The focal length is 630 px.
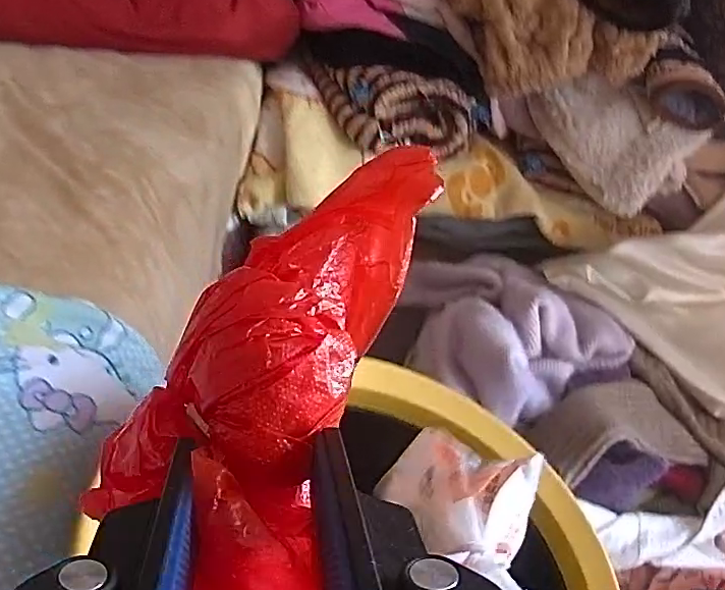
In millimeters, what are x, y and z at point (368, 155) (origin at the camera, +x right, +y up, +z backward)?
(10, 186, -827)

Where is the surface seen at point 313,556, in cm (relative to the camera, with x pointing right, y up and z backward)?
(-0.8, -4.9, -11.0)

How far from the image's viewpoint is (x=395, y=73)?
0.79 meters

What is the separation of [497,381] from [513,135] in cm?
46.9

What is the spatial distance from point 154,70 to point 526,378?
529mm

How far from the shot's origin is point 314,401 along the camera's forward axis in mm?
114

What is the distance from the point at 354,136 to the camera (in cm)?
80.5

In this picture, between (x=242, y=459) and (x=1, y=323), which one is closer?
(x=242, y=459)

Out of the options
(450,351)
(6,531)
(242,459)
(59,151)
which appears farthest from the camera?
(450,351)

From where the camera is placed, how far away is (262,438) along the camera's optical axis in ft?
0.36

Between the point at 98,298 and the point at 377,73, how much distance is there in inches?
21.44

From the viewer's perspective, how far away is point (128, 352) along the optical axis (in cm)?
36.2

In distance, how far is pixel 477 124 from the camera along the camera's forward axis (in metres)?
0.88

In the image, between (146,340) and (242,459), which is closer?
(242,459)

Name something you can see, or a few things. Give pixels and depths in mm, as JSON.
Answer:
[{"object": "red bag", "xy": [272, 395], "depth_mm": 111}]

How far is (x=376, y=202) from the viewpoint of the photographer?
0.14 meters

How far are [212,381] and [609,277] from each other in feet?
2.54

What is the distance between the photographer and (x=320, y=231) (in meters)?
0.13
